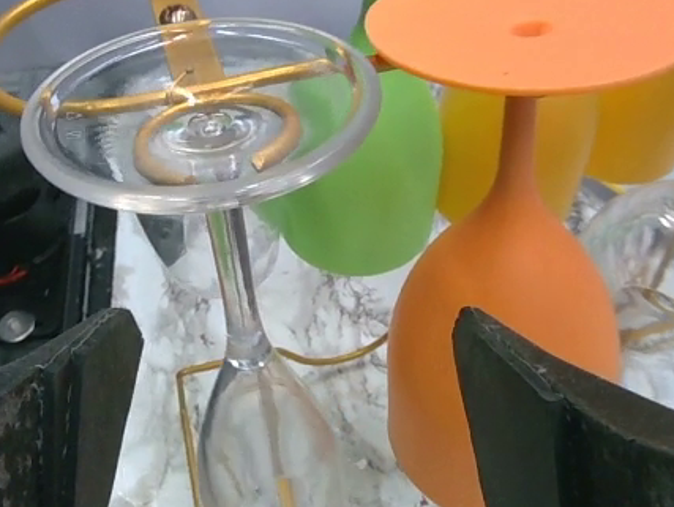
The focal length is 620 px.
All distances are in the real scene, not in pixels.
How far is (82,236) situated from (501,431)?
0.511 metres

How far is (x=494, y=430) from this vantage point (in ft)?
0.375

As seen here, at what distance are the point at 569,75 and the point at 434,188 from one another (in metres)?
0.189

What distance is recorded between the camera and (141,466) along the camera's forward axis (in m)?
0.420

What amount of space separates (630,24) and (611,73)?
0.023 metres

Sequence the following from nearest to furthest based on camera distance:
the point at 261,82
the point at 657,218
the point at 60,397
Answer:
the point at 60,397 < the point at 261,82 < the point at 657,218

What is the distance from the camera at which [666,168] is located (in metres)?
0.345

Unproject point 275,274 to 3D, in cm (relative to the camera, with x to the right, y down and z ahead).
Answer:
(-5.3, 1.7, 52.7)

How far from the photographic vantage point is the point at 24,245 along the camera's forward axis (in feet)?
1.646

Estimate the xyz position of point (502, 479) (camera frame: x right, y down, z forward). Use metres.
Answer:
(0.029, 0.040, 0.111)

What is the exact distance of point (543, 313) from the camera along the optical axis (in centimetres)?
17.4

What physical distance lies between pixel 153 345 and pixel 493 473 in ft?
1.330

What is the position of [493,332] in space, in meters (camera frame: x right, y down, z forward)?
(0.030, 0.015, 0.121)

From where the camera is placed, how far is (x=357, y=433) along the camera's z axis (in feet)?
1.426

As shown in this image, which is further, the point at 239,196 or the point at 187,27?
the point at 187,27

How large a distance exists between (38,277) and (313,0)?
440mm

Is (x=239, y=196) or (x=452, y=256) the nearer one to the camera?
(x=239, y=196)

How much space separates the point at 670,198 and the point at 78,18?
66.9 centimetres

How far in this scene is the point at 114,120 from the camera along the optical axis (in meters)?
0.128

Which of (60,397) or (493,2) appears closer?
(60,397)

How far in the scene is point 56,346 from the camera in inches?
4.46

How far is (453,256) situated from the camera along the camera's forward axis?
18.4cm

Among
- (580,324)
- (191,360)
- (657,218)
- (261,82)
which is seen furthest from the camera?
(191,360)
